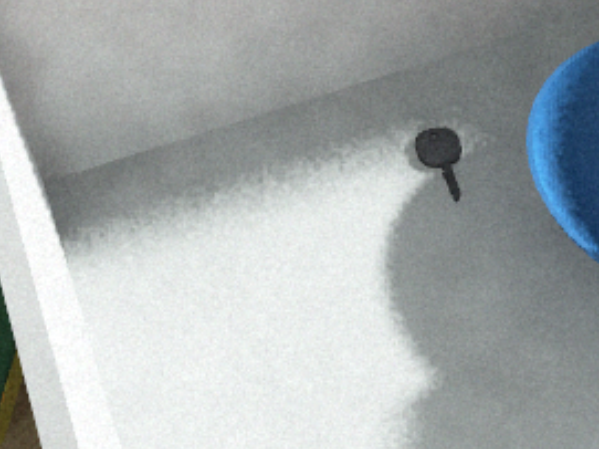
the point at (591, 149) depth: 598 millimeters
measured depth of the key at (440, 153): 604 millimeters
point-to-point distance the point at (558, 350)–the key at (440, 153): 127 millimeters
